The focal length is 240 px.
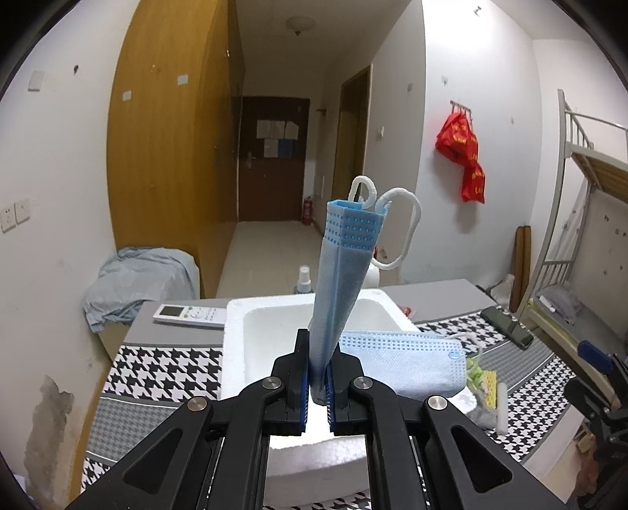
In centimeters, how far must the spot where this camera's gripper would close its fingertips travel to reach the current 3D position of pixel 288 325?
12.4

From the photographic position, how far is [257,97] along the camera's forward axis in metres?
2.917

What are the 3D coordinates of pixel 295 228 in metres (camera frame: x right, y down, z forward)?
(-0.311, -0.675, 3.608)

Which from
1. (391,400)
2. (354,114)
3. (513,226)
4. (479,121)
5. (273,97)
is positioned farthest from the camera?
(273,97)

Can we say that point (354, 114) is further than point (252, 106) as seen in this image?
No

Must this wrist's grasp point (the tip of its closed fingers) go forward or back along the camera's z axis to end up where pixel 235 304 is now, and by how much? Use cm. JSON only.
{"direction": "forward", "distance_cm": 10.3}

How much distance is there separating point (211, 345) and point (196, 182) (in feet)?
3.815

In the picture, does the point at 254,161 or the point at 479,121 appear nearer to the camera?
the point at 479,121

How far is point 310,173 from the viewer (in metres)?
3.687

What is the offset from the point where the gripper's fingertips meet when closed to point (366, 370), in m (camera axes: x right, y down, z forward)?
(0.027, 0.016, -0.012)

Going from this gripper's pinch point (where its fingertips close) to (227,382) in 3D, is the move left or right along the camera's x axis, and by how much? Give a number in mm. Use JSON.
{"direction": "left", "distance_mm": 62}

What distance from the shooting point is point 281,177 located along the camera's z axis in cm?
361.0

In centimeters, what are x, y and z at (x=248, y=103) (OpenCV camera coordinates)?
(-103.1, -259.6, 293.4)

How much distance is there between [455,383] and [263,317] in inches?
7.17

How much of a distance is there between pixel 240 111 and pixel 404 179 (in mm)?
2841

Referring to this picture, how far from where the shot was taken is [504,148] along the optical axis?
1287mm

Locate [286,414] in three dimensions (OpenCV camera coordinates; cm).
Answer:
(-1.0, 4.6, 6.8)

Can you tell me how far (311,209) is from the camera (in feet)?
12.393

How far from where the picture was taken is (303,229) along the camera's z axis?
359.5 centimetres

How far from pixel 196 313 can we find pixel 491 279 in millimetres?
2398

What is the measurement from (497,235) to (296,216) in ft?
10.059

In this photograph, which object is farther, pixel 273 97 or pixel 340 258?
pixel 273 97

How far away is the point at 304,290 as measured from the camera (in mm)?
408

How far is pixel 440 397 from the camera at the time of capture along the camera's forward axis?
6.6cm

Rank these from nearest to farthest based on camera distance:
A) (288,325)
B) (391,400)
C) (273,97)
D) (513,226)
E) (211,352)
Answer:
(391,400) → (288,325) → (211,352) → (513,226) → (273,97)

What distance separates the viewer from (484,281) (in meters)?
1.847

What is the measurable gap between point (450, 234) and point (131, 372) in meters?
1.816
